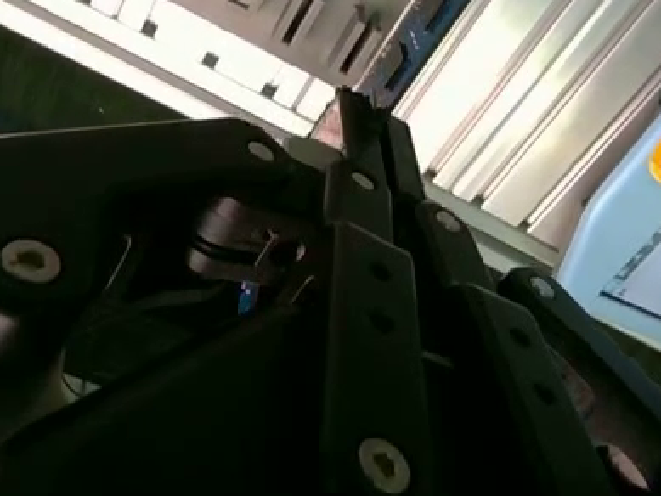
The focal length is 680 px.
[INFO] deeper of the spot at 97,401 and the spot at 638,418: spot at 638,418
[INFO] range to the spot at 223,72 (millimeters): 399
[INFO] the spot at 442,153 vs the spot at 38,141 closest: spot at 38,141
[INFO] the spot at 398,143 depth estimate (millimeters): 152
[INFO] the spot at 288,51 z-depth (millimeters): 384
